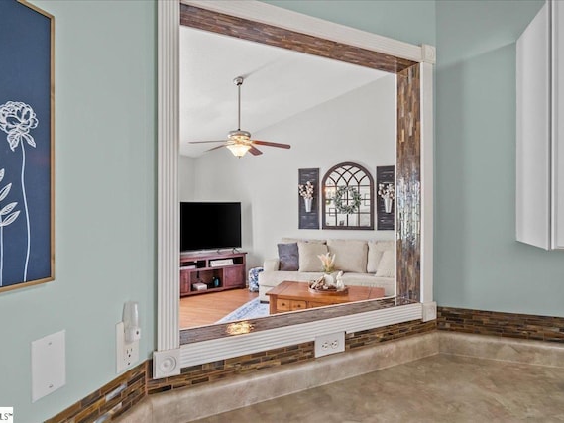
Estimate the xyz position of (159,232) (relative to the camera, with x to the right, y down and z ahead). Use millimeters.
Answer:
(-317, 54, 991)

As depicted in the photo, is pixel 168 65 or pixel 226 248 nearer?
pixel 168 65

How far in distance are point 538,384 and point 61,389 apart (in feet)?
4.31

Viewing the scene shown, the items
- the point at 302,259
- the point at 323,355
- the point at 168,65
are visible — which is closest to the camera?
the point at 168,65

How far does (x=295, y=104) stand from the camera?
5957 mm

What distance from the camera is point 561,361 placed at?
1306mm

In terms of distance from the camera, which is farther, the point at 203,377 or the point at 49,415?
the point at 203,377

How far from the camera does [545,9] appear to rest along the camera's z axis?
1.13 m

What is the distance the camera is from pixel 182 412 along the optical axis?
3.28 feet

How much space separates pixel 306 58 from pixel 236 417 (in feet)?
12.2

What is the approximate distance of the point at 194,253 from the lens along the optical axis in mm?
6291

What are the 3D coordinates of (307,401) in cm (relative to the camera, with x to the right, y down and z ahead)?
(7, 55, 112)

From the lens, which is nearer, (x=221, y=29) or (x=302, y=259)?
(x=221, y=29)

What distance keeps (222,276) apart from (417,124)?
5.25 meters

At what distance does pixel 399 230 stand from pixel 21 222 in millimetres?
1290

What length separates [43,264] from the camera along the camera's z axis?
0.68 metres

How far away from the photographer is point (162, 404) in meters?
0.98

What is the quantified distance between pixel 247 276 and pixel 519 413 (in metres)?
5.71

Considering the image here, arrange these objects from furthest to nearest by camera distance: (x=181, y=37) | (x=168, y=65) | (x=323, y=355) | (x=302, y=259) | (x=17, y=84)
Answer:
(x=302, y=259) → (x=181, y=37) → (x=323, y=355) → (x=168, y=65) → (x=17, y=84)

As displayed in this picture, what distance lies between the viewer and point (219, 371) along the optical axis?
1.08 metres

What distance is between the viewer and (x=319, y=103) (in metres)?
6.25

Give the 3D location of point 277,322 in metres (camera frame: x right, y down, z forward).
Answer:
(-0.02, 0.36, 1.24)

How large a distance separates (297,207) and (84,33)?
5.64 m
